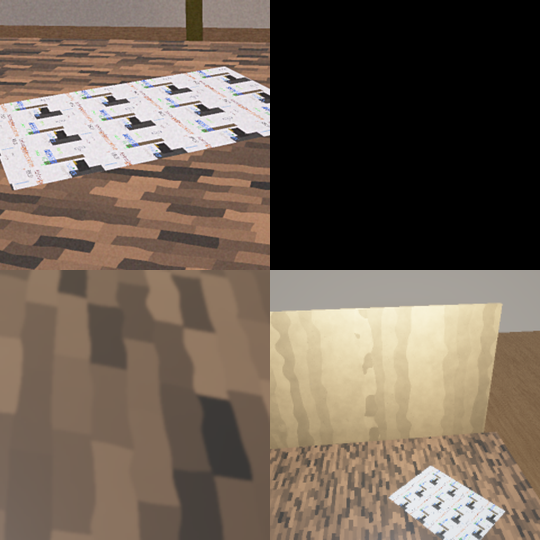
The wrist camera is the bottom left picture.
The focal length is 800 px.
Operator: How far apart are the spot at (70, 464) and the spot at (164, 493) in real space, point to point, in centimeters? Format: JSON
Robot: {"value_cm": 2.7}
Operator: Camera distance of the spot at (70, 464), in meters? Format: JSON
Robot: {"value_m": 0.224}
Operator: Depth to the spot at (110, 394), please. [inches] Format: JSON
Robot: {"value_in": 10.0}
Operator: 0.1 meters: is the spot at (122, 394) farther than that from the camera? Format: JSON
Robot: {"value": true}
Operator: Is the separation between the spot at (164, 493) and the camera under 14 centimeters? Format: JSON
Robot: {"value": false}
